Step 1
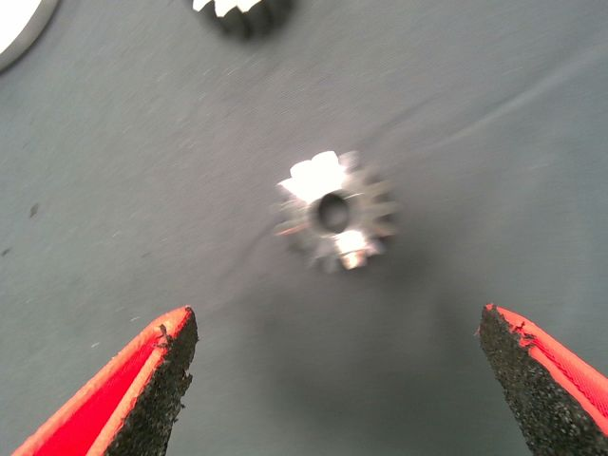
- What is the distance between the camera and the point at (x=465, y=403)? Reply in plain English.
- I'd say 16.1 cm.
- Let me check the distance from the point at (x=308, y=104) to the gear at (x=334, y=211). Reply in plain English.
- Roughly 4.4 cm.
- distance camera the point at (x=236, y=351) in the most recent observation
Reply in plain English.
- It's about 16.3 cm away.
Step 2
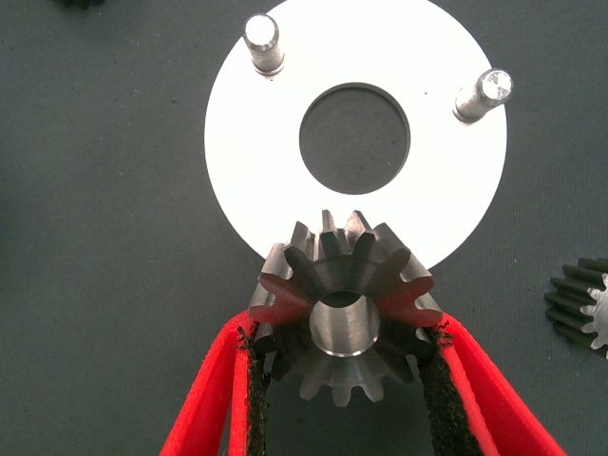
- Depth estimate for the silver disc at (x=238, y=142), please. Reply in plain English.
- Roughly 16.9 cm from the viewpoint.
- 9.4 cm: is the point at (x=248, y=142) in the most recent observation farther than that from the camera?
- yes
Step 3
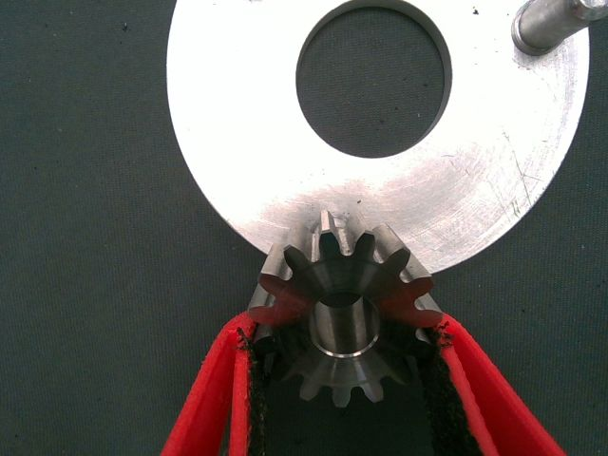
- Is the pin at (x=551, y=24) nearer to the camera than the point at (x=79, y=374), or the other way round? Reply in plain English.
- The pin at (x=551, y=24) is in front.
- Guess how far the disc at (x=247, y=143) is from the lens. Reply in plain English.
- Its depth is about 12.5 cm.
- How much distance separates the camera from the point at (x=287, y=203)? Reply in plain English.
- The depth is 12.8 cm.
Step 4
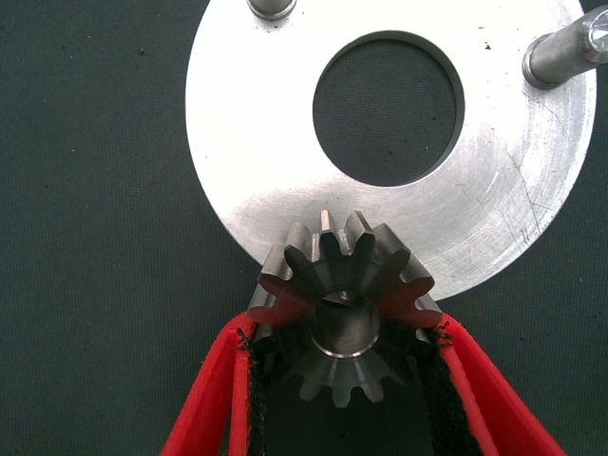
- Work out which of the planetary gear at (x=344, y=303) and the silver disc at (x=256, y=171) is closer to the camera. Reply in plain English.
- It looks like the planetary gear is nearer.
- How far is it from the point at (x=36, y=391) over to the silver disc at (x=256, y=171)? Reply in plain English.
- Just about 12.9 cm.
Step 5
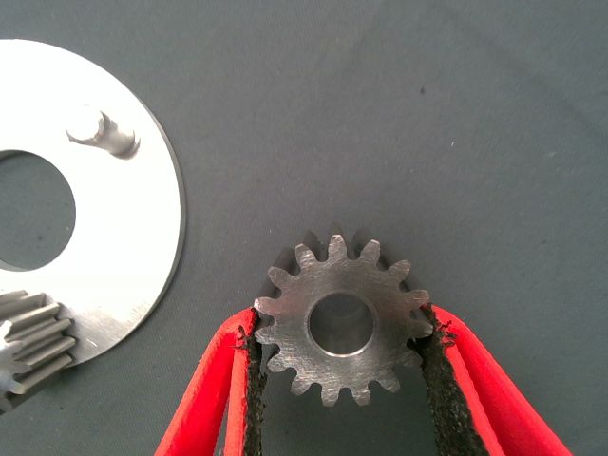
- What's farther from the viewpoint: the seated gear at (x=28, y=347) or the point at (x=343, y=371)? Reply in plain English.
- The farther one is the seated gear at (x=28, y=347).
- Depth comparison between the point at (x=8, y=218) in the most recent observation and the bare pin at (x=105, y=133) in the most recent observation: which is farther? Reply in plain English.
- The point at (x=8, y=218) in the most recent observation is further away.
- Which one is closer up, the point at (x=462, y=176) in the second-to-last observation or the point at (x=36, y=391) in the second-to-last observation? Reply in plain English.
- It looks like the point at (x=462, y=176) in the second-to-last observation is nearer.
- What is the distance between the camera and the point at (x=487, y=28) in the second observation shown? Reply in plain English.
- 16.9 cm, roughly.
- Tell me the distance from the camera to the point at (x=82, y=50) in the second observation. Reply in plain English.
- Approximately 17.4 cm.
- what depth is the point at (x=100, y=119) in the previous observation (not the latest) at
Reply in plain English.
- The camera is 13.2 cm from the point at (x=100, y=119) in the previous observation (not the latest).
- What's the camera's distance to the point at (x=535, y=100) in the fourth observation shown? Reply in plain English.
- 12.2 cm from the camera.
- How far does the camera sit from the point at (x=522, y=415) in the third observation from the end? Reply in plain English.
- Around 6.1 cm.
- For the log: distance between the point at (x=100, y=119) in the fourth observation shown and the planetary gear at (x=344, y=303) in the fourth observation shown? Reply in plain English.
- Close to 11.3 cm.
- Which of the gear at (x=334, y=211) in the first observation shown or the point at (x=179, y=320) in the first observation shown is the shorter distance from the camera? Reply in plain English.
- Going with the point at (x=179, y=320) in the first observation shown.
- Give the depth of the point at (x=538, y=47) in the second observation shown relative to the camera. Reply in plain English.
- Somewhere near 16.9 cm.
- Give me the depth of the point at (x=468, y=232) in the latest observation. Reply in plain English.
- The point at (x=468, y=232) in the latest observation sits about 15.8 cm away.
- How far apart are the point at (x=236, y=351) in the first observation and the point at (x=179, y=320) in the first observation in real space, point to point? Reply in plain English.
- Around 8.3 cm.
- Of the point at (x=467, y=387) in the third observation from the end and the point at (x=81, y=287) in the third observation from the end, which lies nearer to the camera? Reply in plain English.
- The point at (x=467, y=387) in the third observation from the end.
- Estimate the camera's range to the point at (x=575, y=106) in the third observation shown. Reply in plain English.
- Roughly 12.0 cm.
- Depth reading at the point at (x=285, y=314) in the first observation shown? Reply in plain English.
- That's 16.0 cm.
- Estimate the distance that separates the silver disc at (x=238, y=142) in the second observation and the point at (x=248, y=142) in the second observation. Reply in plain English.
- approx 0.4 cm
